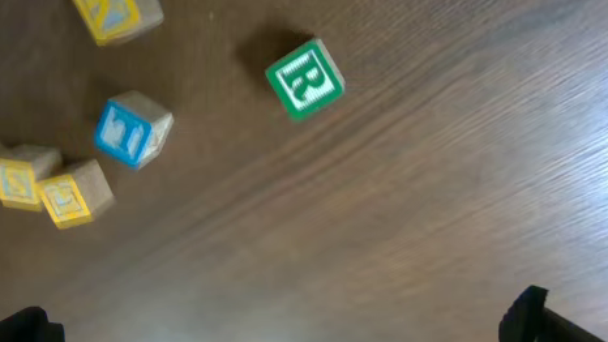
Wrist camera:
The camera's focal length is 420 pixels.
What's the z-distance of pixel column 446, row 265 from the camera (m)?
0.282
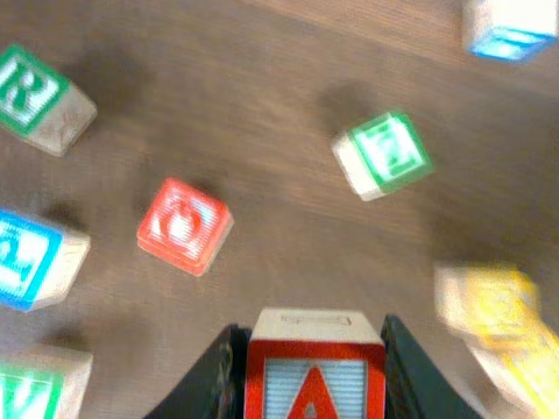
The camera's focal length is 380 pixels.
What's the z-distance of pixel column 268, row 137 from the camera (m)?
0.203
